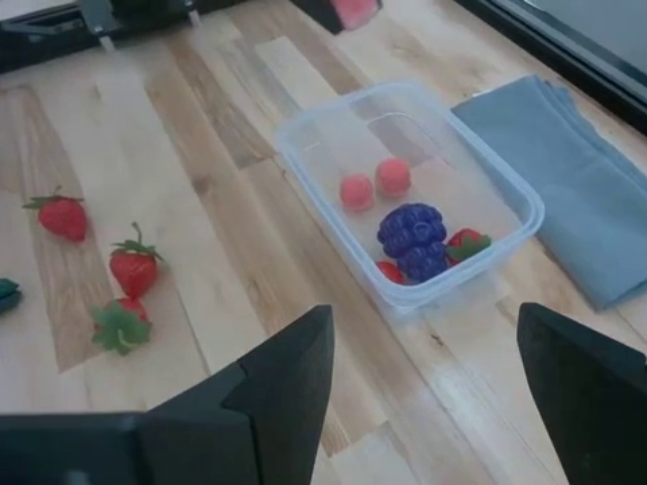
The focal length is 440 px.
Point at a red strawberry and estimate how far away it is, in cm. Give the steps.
Position in the image: (469, 241)
Endpoints: (447, 252), (482, 235)
Apparent span = √((482 - 447)² + (252 - 235)²) = 39 px
Actual span ≈ 2.9 cm
Depth = focal length × actual span / apparent span = 440 × 2.9 / 39 = 32.7 cm
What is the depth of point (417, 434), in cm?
27.8
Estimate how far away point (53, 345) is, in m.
0.312
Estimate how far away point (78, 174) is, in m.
0.406
